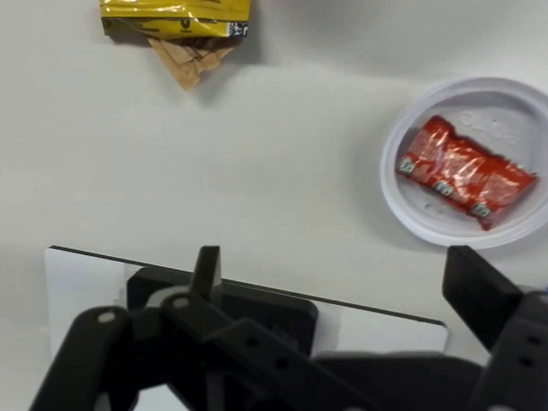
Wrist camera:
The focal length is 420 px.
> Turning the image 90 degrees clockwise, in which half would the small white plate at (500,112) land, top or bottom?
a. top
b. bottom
b
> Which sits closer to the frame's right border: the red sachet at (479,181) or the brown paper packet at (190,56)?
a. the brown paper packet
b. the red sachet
b
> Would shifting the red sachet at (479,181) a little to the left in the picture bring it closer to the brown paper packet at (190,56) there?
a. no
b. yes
b
